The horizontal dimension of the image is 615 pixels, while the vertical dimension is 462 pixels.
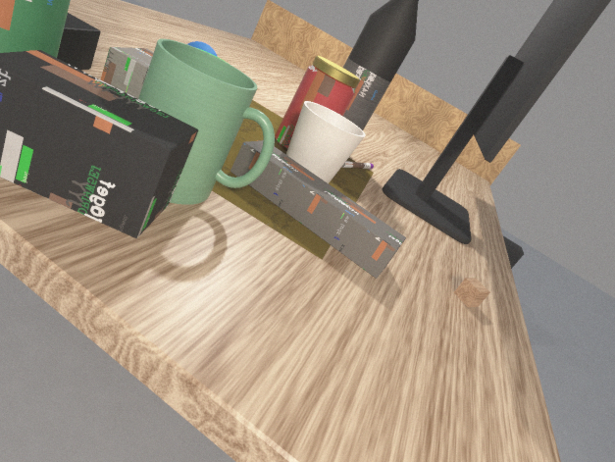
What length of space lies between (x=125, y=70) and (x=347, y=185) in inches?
13.61

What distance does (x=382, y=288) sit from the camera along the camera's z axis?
1.347 feet

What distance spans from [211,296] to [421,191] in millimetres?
541

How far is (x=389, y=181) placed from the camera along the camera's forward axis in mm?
728

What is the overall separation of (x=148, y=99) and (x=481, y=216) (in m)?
0.777

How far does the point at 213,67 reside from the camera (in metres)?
0.375

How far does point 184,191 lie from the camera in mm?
354

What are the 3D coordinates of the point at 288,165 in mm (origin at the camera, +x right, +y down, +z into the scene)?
(-20, -74, 454)

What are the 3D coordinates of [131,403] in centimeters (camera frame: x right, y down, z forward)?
(-43.2, 42.4, 104.3)

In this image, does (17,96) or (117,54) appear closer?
(17,96)

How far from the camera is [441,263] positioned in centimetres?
54.8

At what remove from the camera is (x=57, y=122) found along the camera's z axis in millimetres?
260

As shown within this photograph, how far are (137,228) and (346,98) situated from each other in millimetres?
393

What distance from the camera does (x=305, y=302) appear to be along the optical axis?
0.331 metres

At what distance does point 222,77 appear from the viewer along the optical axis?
0.379m

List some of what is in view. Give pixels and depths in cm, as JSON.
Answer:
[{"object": "block", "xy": [472, 292], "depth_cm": 46.9}, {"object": "box", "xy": [322, 209], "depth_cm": 42.7}, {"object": "mug", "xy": [205, 114], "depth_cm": 31.7}]
